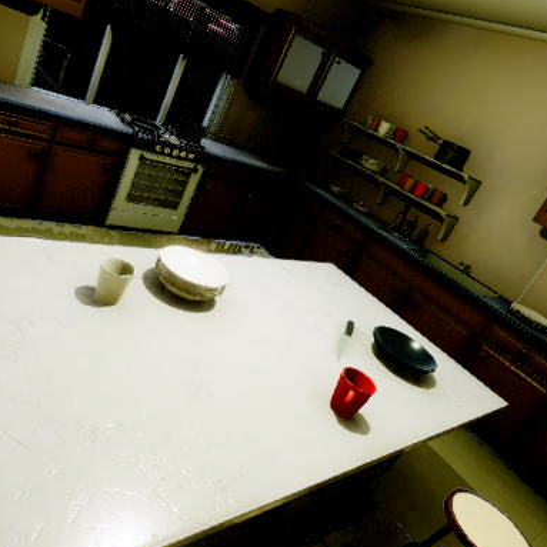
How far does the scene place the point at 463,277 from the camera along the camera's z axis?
4.02 metres

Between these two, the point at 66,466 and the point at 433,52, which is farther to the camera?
the point at 433,52

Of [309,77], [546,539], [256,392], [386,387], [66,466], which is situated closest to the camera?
[66,466]

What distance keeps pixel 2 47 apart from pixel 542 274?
4.45 meters

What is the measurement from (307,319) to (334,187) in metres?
2.86

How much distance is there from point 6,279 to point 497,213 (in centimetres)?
379

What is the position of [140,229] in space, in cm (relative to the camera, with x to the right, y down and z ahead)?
(-120, -40, 396)

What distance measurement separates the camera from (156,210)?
3881mm

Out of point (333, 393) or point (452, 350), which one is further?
point (452, 350)

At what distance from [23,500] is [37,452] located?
0.11 meters

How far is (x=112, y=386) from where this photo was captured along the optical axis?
1180 millimetres

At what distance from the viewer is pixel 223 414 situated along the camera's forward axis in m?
1.29

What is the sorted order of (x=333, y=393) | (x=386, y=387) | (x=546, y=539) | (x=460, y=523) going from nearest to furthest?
(x=333, y=393), (x=460, y=523), (x=386, y=387), (x=546, y=539)

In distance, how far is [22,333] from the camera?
1.18 metres

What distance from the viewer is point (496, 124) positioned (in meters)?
3.98

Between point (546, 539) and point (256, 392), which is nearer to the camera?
point (256, 392)

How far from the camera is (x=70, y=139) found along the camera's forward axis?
10.2ft

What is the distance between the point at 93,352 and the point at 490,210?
368 cm

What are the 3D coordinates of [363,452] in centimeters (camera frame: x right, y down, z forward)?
(25, 51, 145)

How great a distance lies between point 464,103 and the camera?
415 centimetres

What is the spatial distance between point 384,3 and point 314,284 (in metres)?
3.75

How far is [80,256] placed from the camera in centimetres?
164

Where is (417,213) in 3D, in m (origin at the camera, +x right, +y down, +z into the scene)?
(1.34, -0.59, 4.45)
